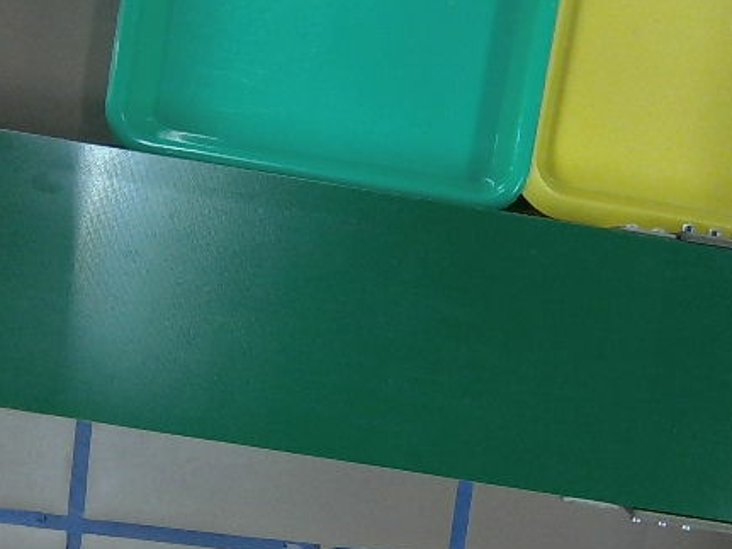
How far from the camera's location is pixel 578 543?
49.5 cm

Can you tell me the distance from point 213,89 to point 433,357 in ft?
0.71

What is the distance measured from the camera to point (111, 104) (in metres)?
0.47

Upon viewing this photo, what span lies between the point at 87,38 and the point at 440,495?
1.175ft

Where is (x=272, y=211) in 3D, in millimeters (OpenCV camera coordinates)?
(-50, -34, 431)

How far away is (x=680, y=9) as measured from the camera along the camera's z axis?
486 mm

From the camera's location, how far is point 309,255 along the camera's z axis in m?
0.43

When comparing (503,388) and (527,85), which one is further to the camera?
(527,85)

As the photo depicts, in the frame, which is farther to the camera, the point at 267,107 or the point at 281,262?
the point at 267,107

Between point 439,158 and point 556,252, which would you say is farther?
point 439,158

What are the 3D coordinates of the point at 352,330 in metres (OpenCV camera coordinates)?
(-0.007, 0.031, 0.430)

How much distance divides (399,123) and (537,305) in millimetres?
146

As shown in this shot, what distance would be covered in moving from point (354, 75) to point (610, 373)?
0.23 meters

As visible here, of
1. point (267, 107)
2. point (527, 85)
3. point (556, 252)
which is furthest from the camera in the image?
point (267, 107)

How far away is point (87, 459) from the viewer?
50.5 centimetres

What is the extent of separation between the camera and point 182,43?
1.626 feet

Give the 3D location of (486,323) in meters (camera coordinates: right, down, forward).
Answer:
(0.066, 0.027, 0.427)

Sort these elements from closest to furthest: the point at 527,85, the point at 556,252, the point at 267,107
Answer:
the point at 556,252 → the point at 527,85 → the point at 267,107

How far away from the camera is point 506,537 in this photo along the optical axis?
1.629 ft

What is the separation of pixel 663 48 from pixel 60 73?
371 millimetres

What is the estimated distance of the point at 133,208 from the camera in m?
0.43

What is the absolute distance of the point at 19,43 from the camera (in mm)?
500

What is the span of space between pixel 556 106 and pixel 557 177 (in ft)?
0.14
